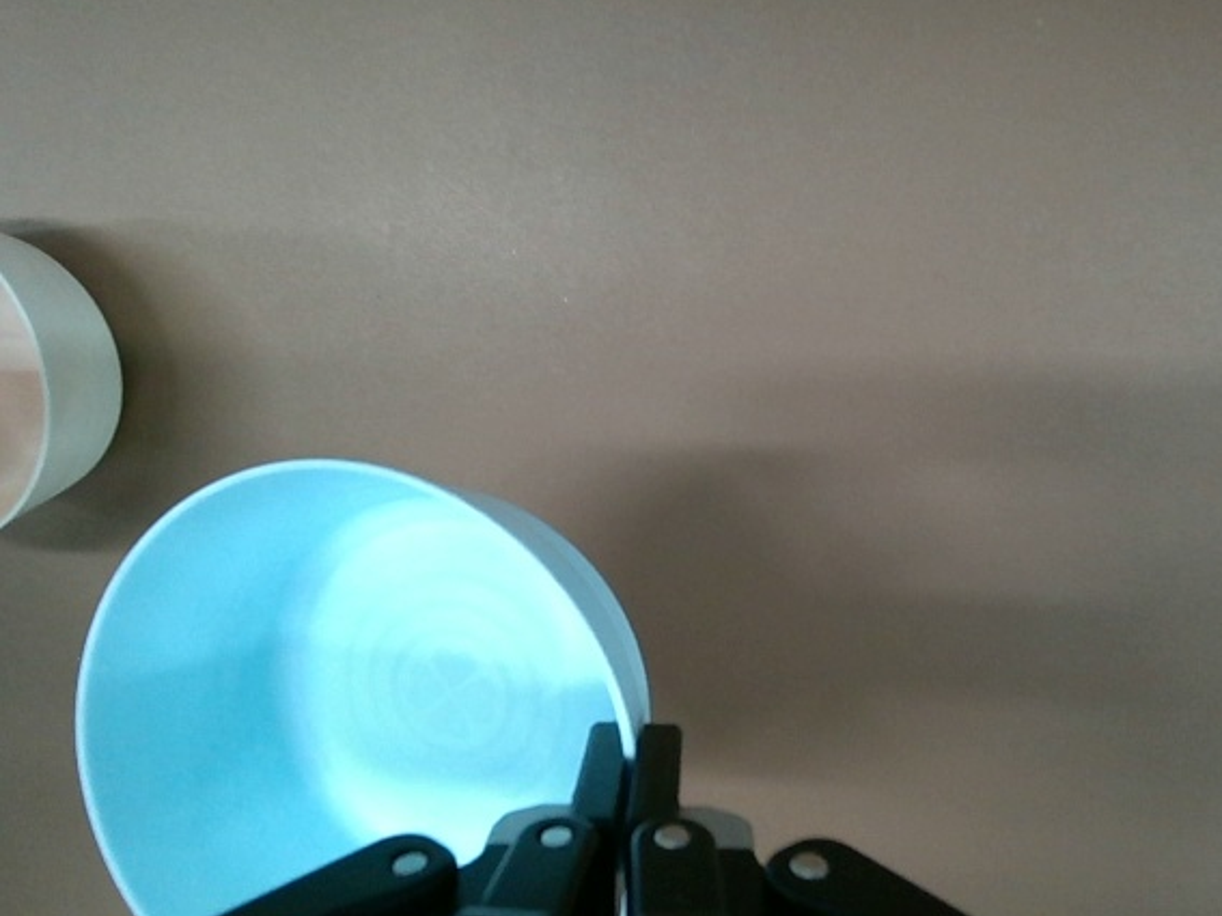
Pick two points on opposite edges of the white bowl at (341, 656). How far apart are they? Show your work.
True span ≈ 10.7 cm
Opposite edges: (78, 737), (615, 599)
Span in pixels = √((615 - 78)² + (737 - 599)²) = 554 px
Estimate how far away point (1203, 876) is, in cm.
29.7
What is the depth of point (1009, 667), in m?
0.29
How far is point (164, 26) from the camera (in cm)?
28.5
